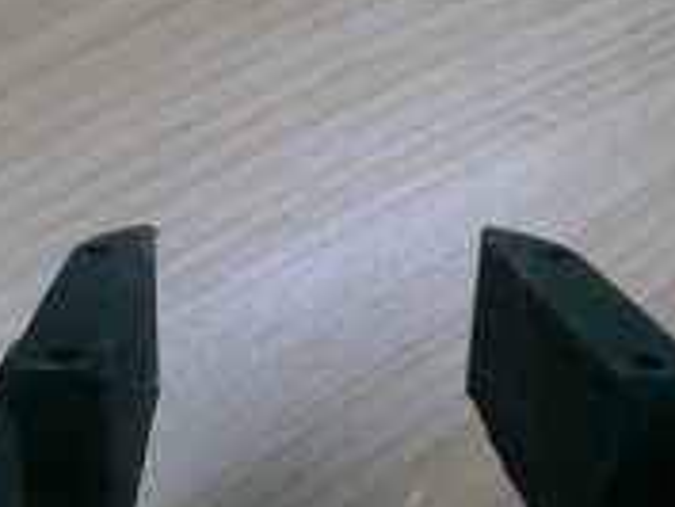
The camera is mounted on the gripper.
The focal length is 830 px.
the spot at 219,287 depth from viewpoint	15 cm
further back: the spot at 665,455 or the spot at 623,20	The spot at 623,20
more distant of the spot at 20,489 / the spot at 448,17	The spot at 448,17
